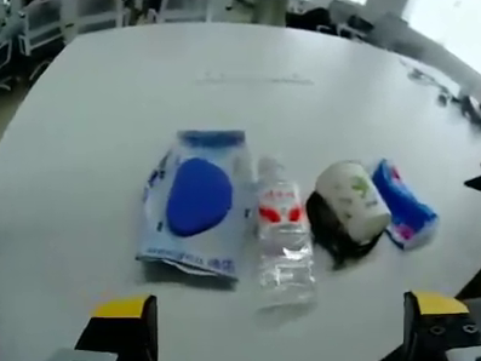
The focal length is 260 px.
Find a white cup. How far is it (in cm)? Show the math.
Pixel: (347, 187)
Endpoints: (335, 214), (374, 185)
Apparent size = √((374 - 335)² + (214 - 185)²) = 49 px
Real size ≈ 5.6 cm
Depth = focal length · real size / apparent size = 260 · 5.6 / 49 = 29.7 cm
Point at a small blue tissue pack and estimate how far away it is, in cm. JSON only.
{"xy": [198, 193], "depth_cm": 29.5}
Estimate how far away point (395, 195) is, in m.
0.35
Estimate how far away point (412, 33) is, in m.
2.11
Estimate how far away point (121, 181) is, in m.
0.29
